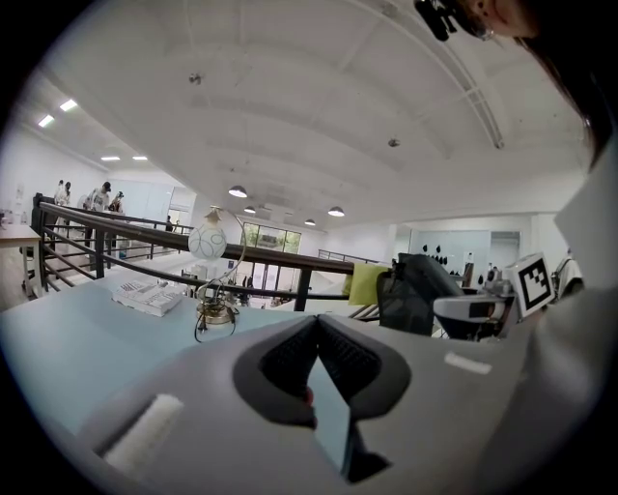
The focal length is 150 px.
Now find how far pixel (343, 136) is from pixel (322, 199). (in centimeters) No need to be exact. Approximately 270 cm
Is the gap between the camera and pixel (260, 277) smaller than 2000 cm? Yes
Estimate the camera's range to pixel (224, 145). (in centimeters) No need to be exact. Approximately 295 cm
Estimate the distance between the camera and pixel (322, 199). (in centimeters) No need to be exact. Approximately 522 cm
From where this photo was taken, how far away is pixel (343, 136) in centimeters? No need to be exact. Approximately 260 cm
